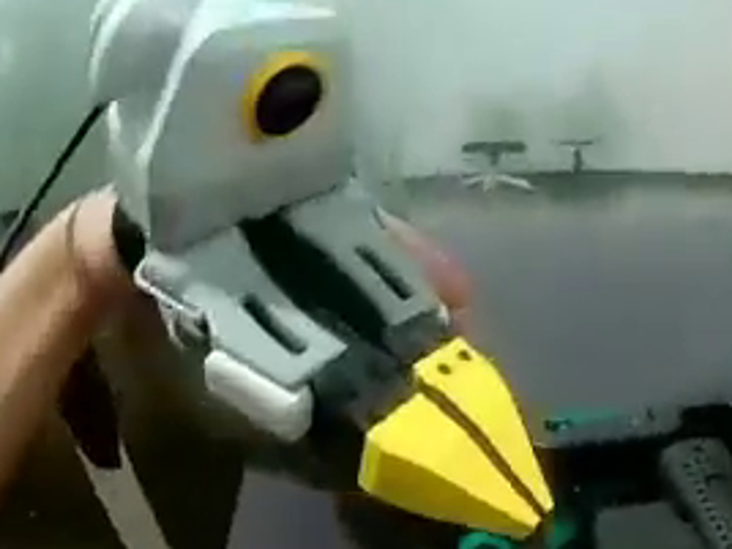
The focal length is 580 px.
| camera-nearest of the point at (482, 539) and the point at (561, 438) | the point at (482, 539) |
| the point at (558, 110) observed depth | 26.4 in |
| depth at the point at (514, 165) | 27.7 in |
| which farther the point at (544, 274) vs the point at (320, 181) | the point at (544, 274) |
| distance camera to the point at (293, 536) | 8.0 in |
